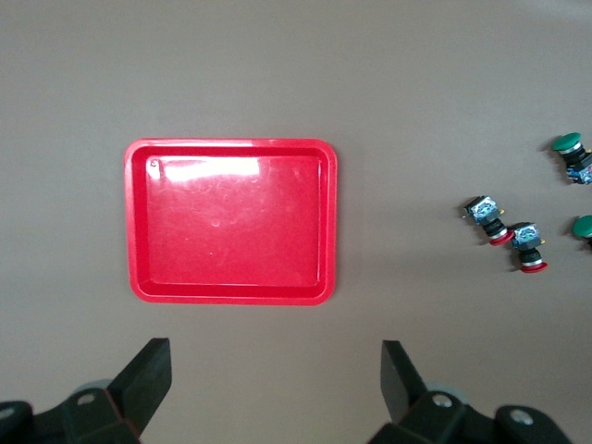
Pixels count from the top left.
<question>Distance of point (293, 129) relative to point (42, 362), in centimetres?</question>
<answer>around 59.7 cm</answer>
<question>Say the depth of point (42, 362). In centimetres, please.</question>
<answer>around 62.7 cm</answer>
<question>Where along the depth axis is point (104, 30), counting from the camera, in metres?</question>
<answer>around 0.561 m</answer>
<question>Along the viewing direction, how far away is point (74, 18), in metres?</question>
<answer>around 0.559 m</answer>
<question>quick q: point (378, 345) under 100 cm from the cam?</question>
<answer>yes</answer>
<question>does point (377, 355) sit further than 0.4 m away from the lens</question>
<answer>yes</answer>
